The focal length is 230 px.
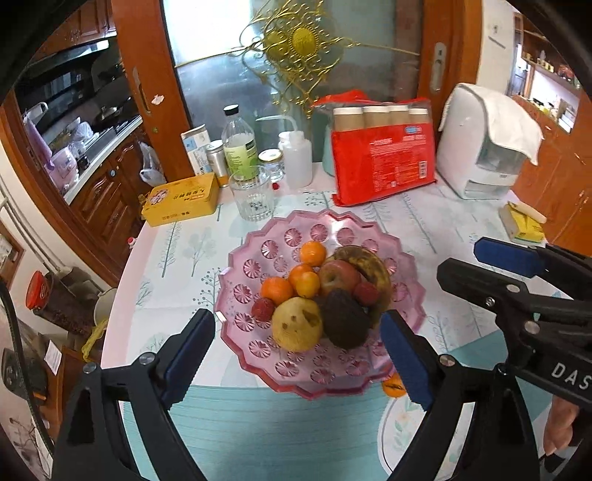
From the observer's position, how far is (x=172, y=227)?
0.469 m

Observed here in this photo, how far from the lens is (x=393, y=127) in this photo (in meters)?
0.373

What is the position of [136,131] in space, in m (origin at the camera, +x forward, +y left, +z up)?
(1.231, 1.189, 0.903)

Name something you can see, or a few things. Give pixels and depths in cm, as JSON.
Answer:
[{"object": "fruit-heaped pink bowl", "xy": [405, 296], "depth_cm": 28.0}]

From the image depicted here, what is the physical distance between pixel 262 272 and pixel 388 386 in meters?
0.245

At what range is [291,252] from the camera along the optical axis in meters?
0.369

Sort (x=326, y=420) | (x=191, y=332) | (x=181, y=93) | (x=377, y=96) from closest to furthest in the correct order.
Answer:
(x=191, y=332), (x=326, y=420), (x=181, y=93), (x=377, y=96)

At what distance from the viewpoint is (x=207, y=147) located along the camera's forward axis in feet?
1.522

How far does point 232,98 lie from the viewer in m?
0.454

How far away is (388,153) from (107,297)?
153.5cm

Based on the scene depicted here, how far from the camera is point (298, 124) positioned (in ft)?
1.729

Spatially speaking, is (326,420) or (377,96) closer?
(326,420)

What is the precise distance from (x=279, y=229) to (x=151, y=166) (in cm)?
156.4

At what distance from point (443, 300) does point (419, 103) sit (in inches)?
17.20

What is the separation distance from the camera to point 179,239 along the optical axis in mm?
443

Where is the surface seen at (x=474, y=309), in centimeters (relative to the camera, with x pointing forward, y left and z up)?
(30.1, -32.0, -10.4)

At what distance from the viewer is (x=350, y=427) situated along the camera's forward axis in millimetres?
227

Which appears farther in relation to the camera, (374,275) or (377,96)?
(377,96)
